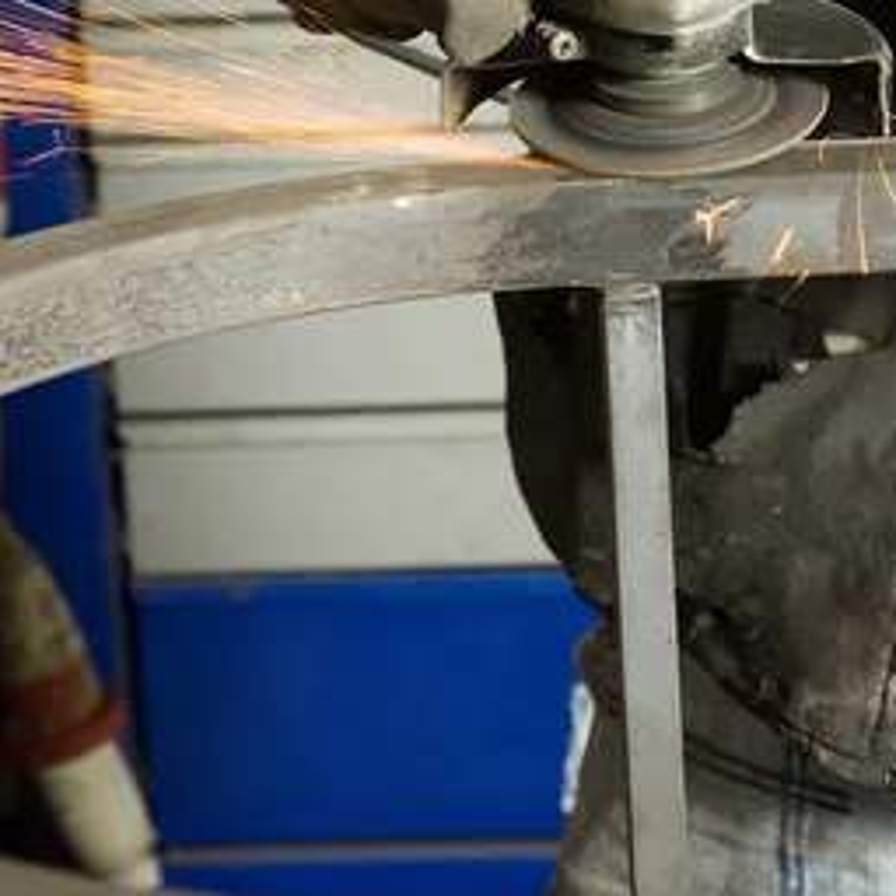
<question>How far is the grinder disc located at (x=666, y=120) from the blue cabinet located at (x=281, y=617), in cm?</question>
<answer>121.6 cm.</answer>
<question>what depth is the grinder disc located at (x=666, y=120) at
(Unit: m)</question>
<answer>1.167 m.</answer>
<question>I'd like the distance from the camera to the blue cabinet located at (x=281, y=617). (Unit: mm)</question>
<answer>2320 mm.</answer>
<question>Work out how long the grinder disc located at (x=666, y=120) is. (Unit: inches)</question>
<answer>4.1 in.</answer>
